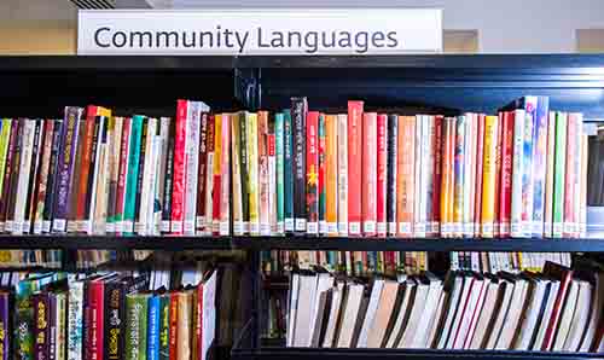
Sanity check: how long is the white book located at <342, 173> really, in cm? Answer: 22 centimeters.
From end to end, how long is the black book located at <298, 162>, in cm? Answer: 24 centimeters.
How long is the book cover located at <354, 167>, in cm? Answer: 24 centimeters.
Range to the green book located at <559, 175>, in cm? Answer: 126 centimeters.
